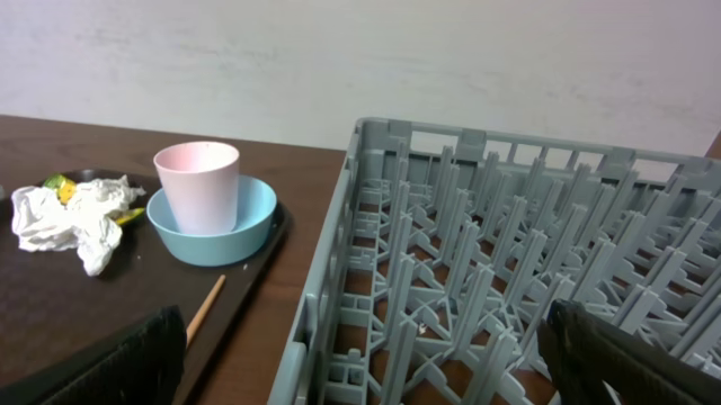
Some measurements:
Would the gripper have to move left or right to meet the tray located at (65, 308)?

Left.

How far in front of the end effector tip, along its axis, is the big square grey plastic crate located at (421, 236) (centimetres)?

26.9 centimetres.

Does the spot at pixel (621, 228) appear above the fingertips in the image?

Yes.

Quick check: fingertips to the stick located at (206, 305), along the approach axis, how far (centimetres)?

16.0 centimetres.

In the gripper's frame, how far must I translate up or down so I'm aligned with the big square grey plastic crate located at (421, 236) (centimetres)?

12.6 centimetres down.

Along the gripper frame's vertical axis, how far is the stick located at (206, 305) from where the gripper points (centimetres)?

12.8 centimetres down.

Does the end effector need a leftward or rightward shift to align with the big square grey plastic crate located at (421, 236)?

Right.

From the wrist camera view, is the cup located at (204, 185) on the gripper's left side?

Yes.

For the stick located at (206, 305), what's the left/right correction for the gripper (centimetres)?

12.3 centimetres to the left.

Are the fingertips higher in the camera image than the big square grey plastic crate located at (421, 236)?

No.

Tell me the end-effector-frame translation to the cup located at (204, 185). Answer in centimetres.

13.4 centimetres to the left / 4.8 centimetres down / 22.1 centimetres forward.

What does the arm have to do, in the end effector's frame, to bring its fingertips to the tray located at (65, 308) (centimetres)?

23.0 centimetres to the left / 12.4 centimetres down / 15.0 centimetres forward.

